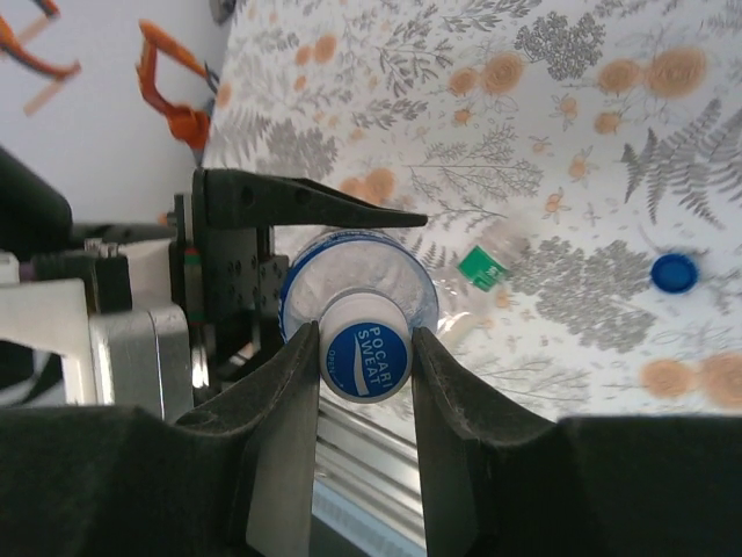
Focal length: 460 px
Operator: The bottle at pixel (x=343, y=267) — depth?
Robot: About 18.0 cm
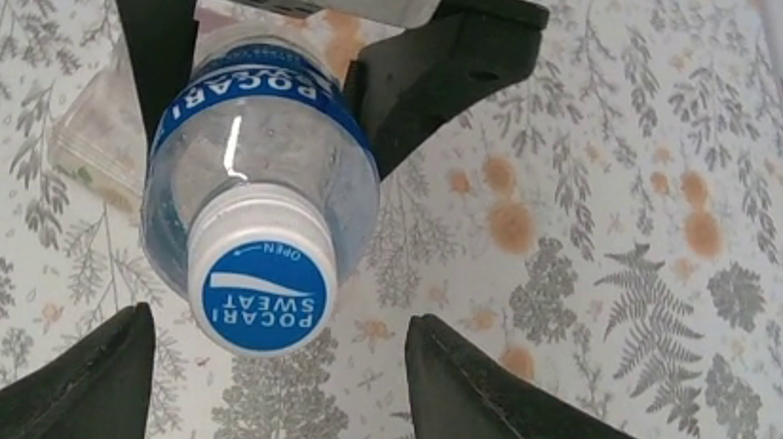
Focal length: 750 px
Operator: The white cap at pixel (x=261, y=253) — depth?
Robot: About 14.3 cm
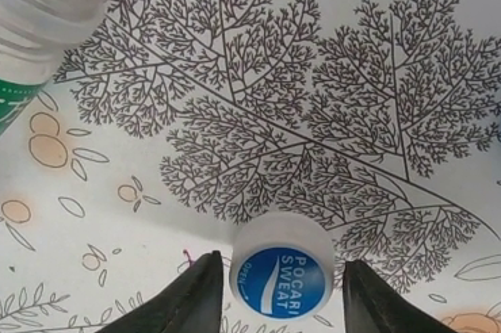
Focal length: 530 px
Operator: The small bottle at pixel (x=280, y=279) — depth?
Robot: About 13.8 cm
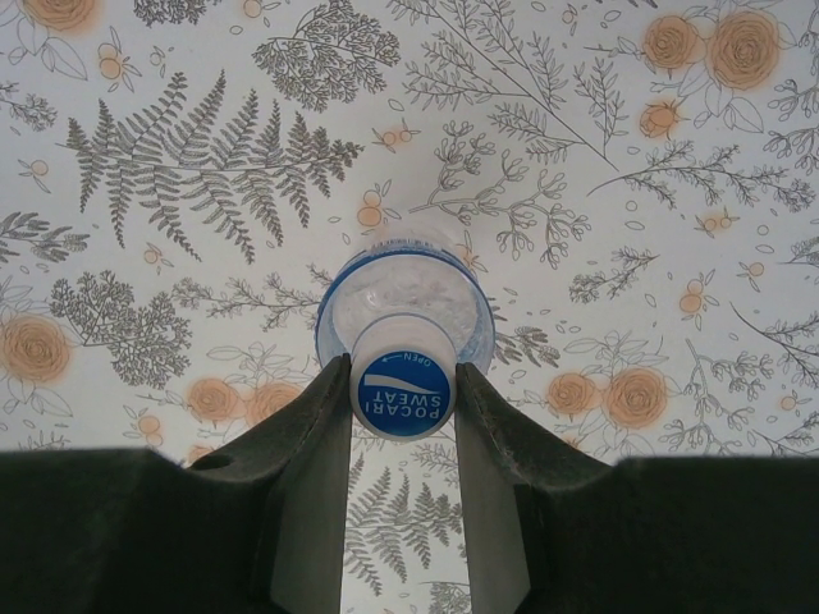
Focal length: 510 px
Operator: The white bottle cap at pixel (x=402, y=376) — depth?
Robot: About 12.4 cm
